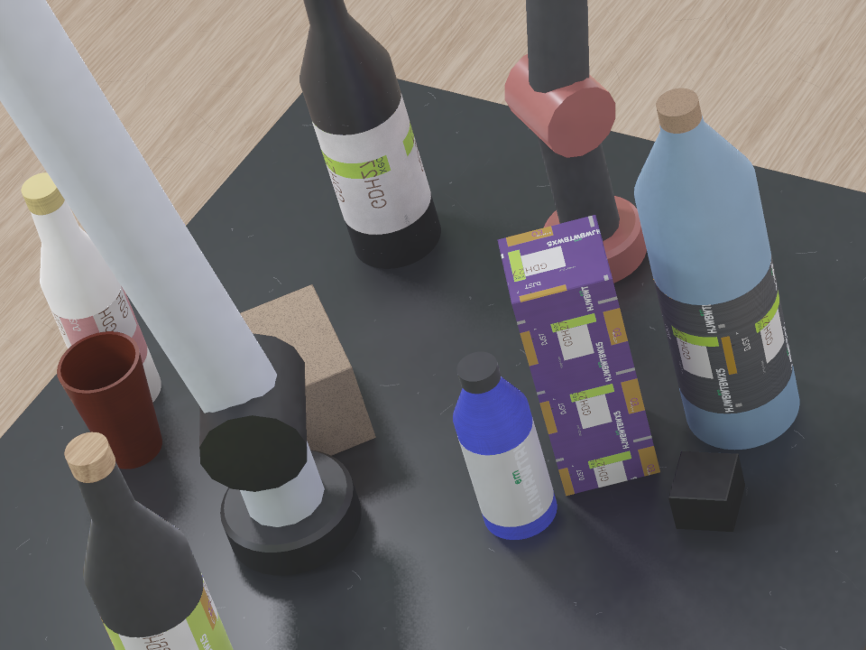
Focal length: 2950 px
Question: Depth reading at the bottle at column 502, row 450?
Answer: about 7.1ft

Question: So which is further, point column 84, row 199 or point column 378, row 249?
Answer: point column 378, row 249

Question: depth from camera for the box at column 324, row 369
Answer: about 7.5ft

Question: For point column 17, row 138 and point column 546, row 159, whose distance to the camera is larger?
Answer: point column 17, row 138

